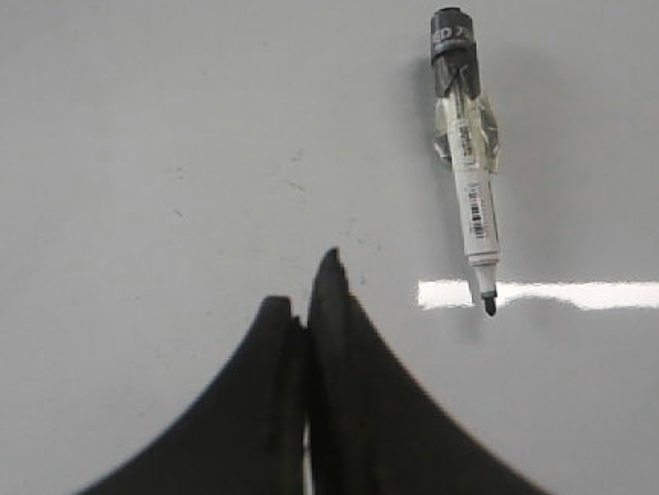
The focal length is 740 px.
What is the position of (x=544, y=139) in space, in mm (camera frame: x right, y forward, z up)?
(101, 350, 51)

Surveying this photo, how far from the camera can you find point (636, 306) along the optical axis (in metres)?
0.338

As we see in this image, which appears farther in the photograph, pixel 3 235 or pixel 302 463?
pixel 3 235

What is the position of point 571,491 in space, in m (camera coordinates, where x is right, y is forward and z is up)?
(0.102, 0.330, -0.102)

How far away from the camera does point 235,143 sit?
1.169ft

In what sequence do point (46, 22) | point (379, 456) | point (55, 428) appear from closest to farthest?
point (379, 456) < point (55, 428) < point (46, 22)

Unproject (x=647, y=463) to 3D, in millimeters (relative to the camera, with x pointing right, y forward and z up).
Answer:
(134, 330, -90)

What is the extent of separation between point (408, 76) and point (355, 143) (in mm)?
42

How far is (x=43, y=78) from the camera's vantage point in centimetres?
36.5

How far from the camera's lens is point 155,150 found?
1.174ft

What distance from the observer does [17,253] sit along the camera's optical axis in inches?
13.95

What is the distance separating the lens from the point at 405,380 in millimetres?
96

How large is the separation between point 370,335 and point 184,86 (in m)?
0.281

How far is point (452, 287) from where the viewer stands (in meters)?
0.344

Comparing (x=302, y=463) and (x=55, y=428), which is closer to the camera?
(x=302, y=463)

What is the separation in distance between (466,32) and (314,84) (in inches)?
3.03

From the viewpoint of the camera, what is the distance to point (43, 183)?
35.8 cm

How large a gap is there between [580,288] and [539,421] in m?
0.061

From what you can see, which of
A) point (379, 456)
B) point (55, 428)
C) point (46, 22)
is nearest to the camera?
point (379, 456)

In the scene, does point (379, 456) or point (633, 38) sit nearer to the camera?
point (379, 456)

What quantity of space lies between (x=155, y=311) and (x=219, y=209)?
5.5 cm

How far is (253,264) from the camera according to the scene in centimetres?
34.9

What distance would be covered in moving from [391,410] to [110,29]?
32.9 cm
